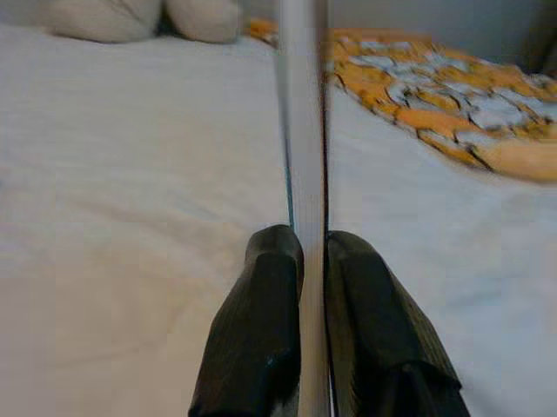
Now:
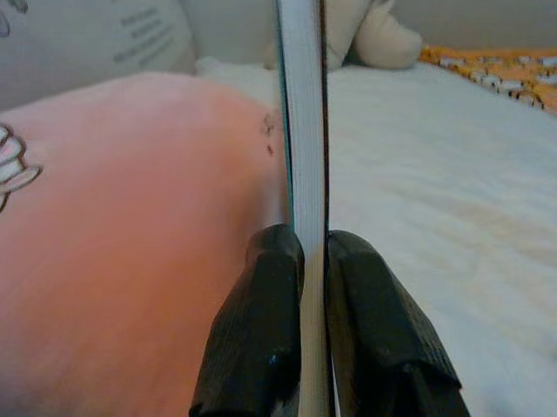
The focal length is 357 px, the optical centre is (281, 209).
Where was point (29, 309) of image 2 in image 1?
out of view
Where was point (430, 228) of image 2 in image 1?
[135, 254]
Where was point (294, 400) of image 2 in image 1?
on the gripper
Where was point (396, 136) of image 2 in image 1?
[169, 122]
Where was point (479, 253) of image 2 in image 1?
[184, 285]
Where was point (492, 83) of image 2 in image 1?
hidden
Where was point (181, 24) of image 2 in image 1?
out of view
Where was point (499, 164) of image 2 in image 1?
[274, 153]
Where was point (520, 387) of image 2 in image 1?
out of view
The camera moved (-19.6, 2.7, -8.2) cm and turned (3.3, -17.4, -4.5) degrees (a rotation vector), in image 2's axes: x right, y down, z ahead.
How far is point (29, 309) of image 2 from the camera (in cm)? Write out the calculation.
In image 1: out of view, so can't triangulate
Estimated depth ≈ 14.9 cm
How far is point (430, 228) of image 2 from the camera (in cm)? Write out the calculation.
In image 1: (135, 254)
Lens distortion: small
Corrected for the turn = (135, 254) rotated by (-3.3, 17.4, 4.5) degrees = (246, 264)
Parallax in x = 246 − 430 = -184 px
Pixels from centre = 246 − 281 = -35 px
Depth = (focal length × move right − pixels from centre × move ahead) / parallax = (357 × (-19.6) − (-35) × (-8.2)) / (-184) = (-6997.2 − 287) / (-184) = -7284.2 / (-184) = 39.6 cm
